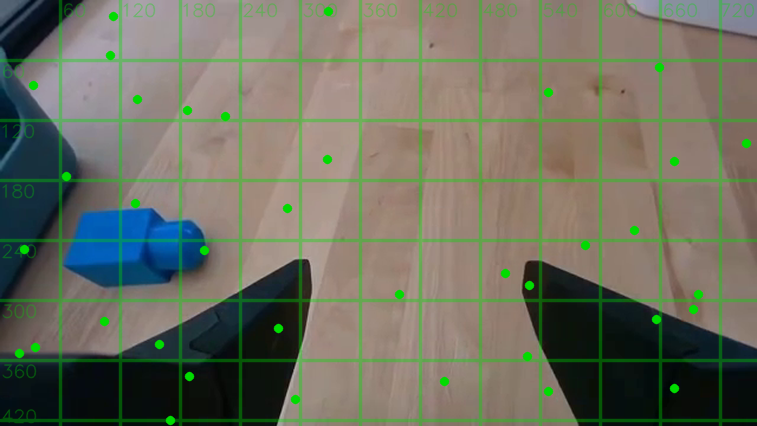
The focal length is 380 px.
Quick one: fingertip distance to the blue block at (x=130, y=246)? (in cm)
16 cm
